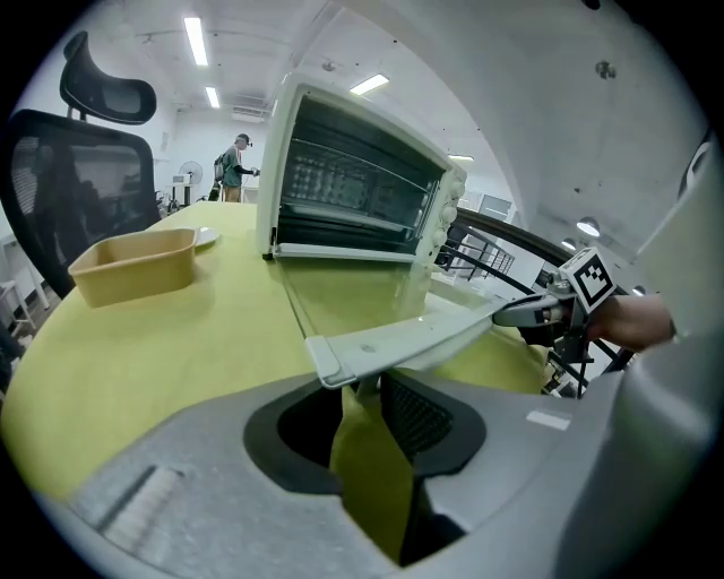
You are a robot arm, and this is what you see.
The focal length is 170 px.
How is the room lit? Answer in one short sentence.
The room is brightly lit by white ceiling lights.
depth from camera for the person at (233,170)
Tell me briefly.
Around 1.895 meters.
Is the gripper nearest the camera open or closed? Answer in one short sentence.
The gripper looks open, with a yellow surface showing between its jaws.
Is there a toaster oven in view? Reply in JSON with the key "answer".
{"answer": "yes"}
